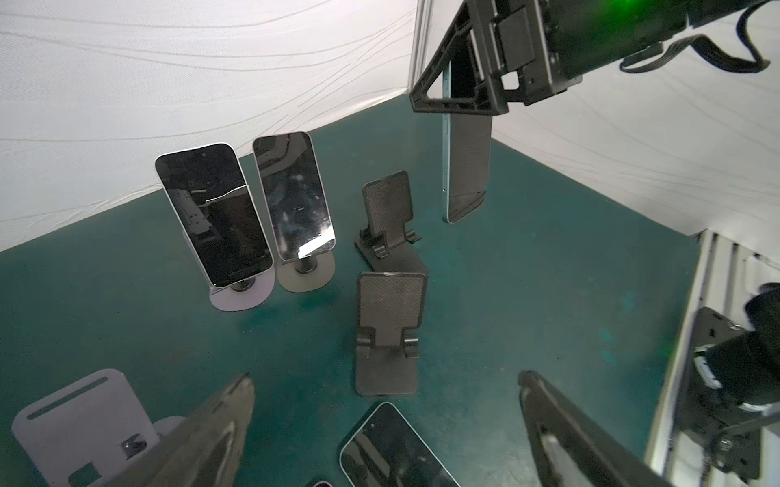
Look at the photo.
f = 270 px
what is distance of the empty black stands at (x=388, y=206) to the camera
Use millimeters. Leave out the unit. 357
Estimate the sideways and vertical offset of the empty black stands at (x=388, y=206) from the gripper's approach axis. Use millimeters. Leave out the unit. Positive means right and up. [9, -43]
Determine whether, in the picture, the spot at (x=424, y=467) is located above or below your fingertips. below
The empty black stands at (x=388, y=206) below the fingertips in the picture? no
